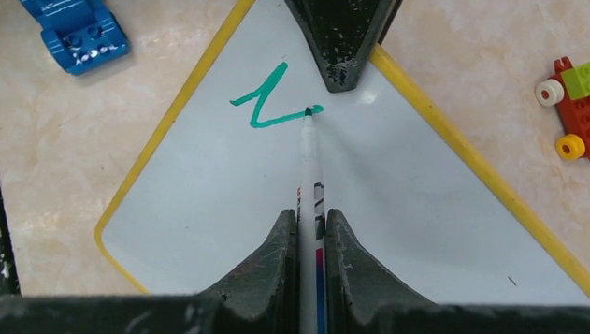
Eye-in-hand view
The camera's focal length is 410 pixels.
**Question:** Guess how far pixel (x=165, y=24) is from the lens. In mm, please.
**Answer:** About 376 mm

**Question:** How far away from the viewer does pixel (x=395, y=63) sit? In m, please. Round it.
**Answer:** About 0.16 m

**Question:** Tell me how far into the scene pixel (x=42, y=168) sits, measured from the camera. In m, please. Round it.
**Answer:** About 0.35 m

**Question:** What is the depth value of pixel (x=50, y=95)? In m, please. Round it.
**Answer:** About 0.36 m

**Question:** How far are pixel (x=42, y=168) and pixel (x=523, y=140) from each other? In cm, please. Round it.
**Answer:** About 47 cm

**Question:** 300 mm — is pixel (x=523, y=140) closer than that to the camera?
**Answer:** Nope

